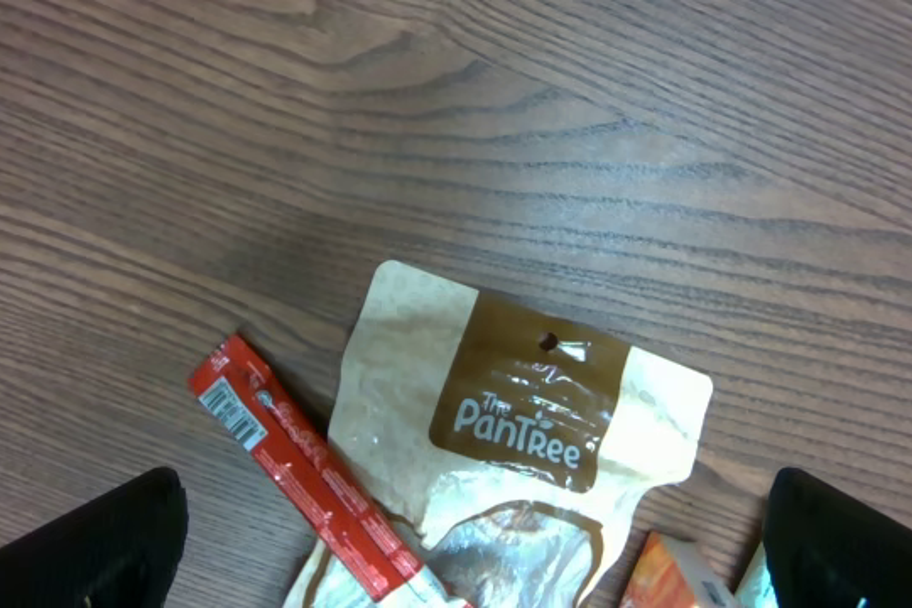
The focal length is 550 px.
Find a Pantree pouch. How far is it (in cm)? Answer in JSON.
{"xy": [510, 424], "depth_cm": 21.9}
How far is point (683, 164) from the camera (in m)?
0.227
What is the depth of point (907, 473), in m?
0.252
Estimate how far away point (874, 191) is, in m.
0.230
